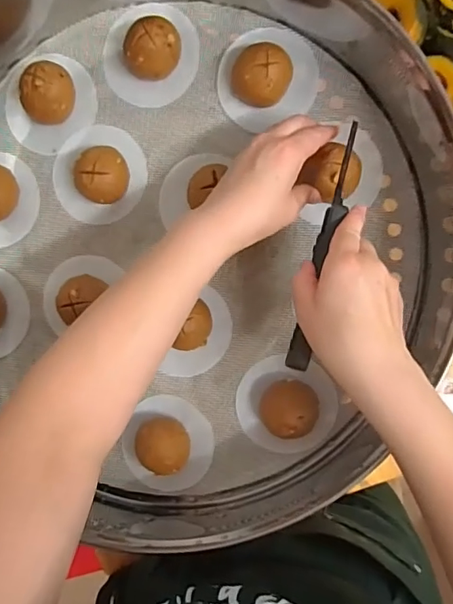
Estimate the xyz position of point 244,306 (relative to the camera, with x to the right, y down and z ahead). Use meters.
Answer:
(0.017, 0.005, 0.494)

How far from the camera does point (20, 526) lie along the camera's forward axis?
0.259 meters

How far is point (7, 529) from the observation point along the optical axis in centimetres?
25.5

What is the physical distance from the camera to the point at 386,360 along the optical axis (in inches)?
13.20

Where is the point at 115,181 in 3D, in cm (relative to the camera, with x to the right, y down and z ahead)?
(-10.7, -11.5, 47.0)

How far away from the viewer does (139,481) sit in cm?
49.5

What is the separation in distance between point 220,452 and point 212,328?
0.135 meters

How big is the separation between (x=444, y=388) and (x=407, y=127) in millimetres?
297

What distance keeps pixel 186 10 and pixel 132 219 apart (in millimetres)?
207

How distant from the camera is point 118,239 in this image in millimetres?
506

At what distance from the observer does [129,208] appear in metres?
0.502

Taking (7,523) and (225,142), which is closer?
(7,523)

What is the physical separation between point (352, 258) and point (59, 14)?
399mm

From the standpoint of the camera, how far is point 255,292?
494mm

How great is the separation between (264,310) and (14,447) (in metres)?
0.279

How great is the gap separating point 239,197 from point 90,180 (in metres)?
0.162

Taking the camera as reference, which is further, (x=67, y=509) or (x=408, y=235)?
(x=408, y=235)

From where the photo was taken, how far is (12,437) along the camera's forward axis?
29.2 cm

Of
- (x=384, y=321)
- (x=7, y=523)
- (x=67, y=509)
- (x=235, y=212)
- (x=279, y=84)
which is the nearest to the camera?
(x=7, y=523)

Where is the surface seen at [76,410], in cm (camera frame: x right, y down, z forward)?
(-9.9, 7.1, 31.3)

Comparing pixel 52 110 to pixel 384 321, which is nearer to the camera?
pixel 384 321

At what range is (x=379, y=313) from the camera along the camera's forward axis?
347 mm

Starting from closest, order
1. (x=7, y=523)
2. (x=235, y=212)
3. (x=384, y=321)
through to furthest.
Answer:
(x=7, y=523), (x=384, y=321), (x=235, y=212)
